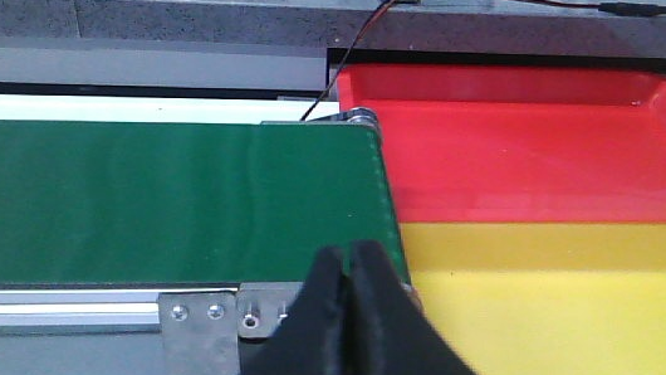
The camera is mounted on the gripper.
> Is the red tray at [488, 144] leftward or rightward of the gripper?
Pretty sure it's right.
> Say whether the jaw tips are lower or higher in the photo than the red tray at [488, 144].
The jaw tips are lower in the photo.
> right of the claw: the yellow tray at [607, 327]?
yes
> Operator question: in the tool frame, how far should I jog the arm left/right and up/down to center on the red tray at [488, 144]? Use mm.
To line the gripper up with the red tray at [488, 144] in its own frame, it should move 124 millimeters right and 131 millimeters down.
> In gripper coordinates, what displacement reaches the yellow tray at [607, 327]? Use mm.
You'd move 145 millimeters right, 156 millimeters down and 183 millimeters forward.
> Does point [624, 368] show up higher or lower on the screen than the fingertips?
Point [624, 368] is lower in the picture.
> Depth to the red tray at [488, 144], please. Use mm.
I'd say 532 millimeters.
